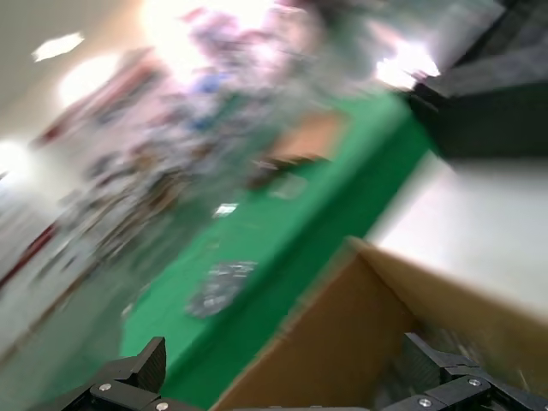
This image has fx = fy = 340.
i need the depth for the box wall at (x=342, y=343)
Answer in centimetres.
33.3 cm
Which is the far one, the point at (x=527, y=88) or the point at (x=481, y=59)?
the point at (x=481, y=59)
Tell me how far into the scene the point at (x=365, y=388) sits, measured from the camera. Answer in centimetres.
35.5 cm
I need to know which is nearer the camera, the point at (x=471, y=260) or the point at (x=385, y=217).
the point at (x=471, y=260)
Work out how far the point at (x=139, y=335) is from the camera's viewpoint. Answer in centimetres.
101.0 cm
the depth at the point at (x=482, y=43)? Answer in centimetres.
52.8 cm
